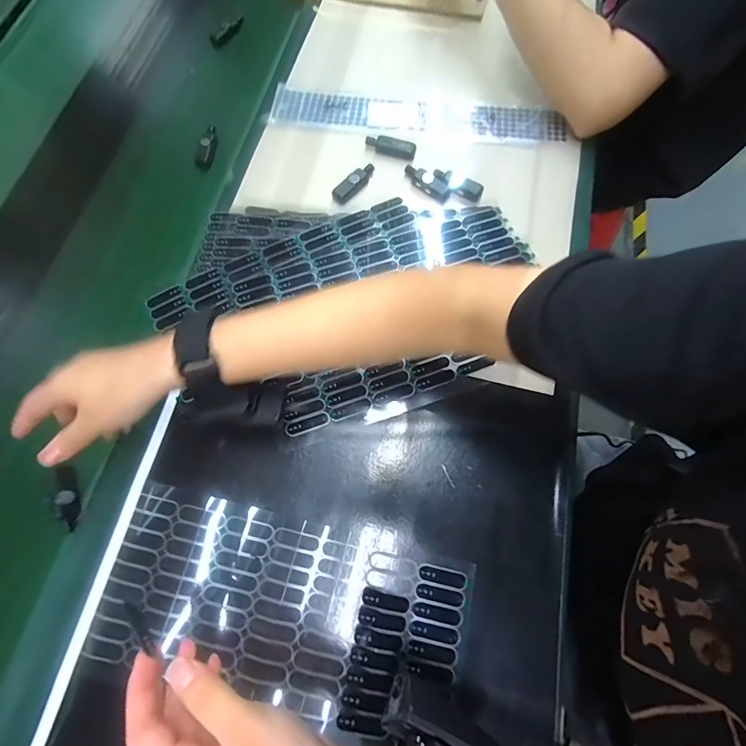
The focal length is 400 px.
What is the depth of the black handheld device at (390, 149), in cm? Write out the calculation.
Opposite edges: (365, 140), (415, 153)
Real size ~ 6.0 cm
Size in pixels = sqrt((415 - 365)**2 + (153 - 140)**2) = 52 px
Distance from the camera = focal length * real size / size in pixels = 400 * 6.0 / 52 = 46.2 cm
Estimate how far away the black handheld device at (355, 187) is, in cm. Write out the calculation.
Opposite edges: (334, 201), (372, 164)
Real size ~ 5.9 cm
Size in pixels = sqrt((372 - 334)**2 + (201 - 164)**2) = 53 px
Distance from the camera = focal length * real size / size in pixels = 400 * 5.9 / 53 = 44.5 cm
